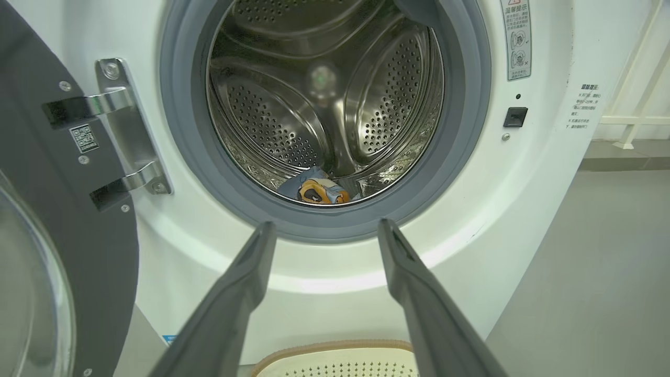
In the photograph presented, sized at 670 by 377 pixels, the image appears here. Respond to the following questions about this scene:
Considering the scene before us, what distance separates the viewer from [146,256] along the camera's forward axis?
0.30 meters

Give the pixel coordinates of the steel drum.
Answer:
(324,94)

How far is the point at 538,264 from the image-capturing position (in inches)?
26.72

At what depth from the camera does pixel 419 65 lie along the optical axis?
53.1cm

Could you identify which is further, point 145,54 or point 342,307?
point 342,307

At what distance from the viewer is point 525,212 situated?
0.32 m

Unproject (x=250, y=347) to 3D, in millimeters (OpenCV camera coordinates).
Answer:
(-135, 266, 416)

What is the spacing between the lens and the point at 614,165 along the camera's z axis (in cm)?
115.6

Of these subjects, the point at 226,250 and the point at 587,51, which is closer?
the point at 587,51

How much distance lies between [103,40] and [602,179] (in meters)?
1.64

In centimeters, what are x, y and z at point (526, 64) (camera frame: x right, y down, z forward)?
(18.7, -11.7, 24.4)

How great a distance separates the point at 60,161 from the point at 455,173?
0.36 m

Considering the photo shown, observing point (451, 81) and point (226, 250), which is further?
point (226, 250)

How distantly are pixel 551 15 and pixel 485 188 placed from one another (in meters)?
0.18

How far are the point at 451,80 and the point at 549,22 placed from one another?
94 millimetres

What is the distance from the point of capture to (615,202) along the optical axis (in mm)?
933

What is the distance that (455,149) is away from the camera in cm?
28.7

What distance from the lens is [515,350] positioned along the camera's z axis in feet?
1.60
